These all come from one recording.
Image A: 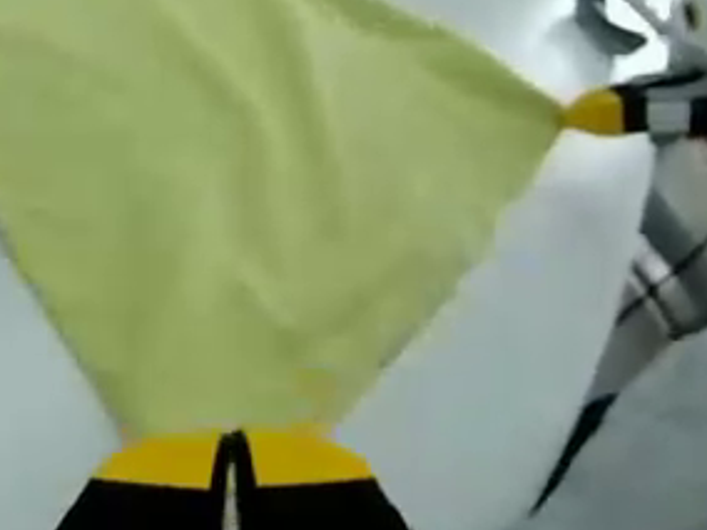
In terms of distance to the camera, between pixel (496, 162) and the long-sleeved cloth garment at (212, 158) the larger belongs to pixel (496, 162).
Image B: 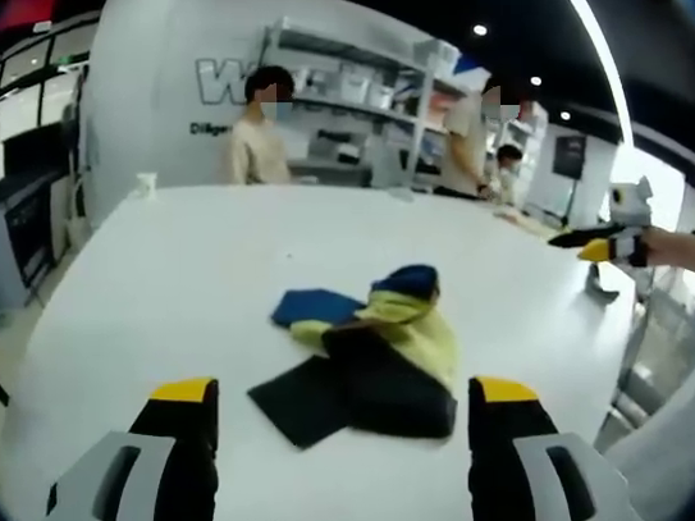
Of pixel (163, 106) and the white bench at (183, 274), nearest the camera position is the white bench at (183, 274).
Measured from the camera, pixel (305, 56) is 214.6 cm away.
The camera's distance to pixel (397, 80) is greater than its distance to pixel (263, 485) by 250.5 cm.
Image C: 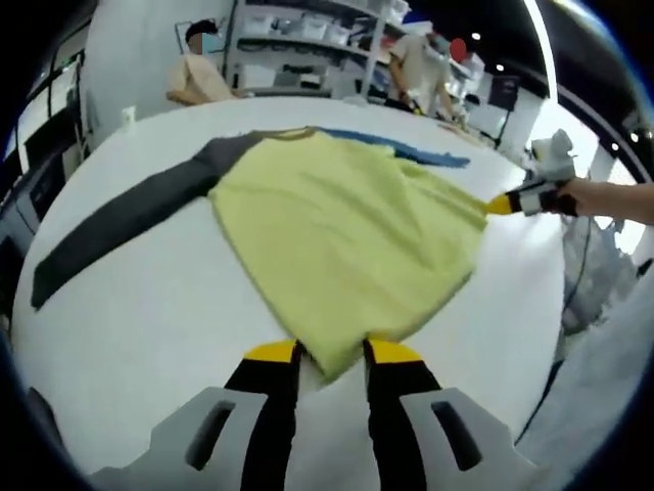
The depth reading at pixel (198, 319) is 12.3 cm.
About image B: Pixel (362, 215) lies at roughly 87.0 cm from the camera.
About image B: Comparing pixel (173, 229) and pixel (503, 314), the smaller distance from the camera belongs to pixel (503, 314).
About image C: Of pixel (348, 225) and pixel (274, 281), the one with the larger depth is pixel (348, 225).
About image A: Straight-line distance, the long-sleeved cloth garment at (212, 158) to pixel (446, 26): 35.1 cm.
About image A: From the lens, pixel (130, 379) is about 17.0 cm away.
